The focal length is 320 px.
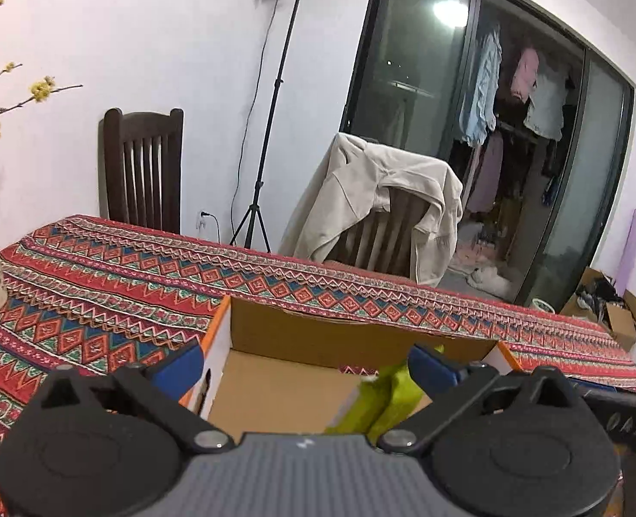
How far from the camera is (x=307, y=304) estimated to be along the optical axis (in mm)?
469

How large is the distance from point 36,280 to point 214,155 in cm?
113.3

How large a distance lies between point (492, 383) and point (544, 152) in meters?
4.193

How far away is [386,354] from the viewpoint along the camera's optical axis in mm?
346

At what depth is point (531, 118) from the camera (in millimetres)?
2244

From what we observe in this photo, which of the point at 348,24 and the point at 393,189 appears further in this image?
the point at 348,24

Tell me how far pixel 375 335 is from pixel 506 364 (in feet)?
0.546

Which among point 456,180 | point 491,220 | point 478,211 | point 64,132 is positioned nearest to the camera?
point 64,132

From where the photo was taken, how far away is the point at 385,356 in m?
0.347

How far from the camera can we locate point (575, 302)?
6.508ft

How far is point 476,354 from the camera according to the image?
35.2cm

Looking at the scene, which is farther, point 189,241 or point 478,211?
point 478,211

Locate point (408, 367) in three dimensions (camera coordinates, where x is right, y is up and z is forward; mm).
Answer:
(40, -47, 132)

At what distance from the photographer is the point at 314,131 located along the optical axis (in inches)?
66.41

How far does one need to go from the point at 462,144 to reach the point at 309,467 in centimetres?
327.6

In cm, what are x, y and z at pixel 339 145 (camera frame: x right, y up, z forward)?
(7.3, 38.2, 104.0)

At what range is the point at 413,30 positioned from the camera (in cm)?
156.6

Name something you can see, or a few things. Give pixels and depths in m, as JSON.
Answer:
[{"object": "jacket", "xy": [375, 204], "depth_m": 1.096}, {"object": "box", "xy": [353, 329], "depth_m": 0.331}, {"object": "cloth", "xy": [95, 290], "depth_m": 0.365}, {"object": "dark chair", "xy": [144, 169], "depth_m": 0.798}, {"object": "green bar", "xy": [379, 404], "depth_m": 0.141}]
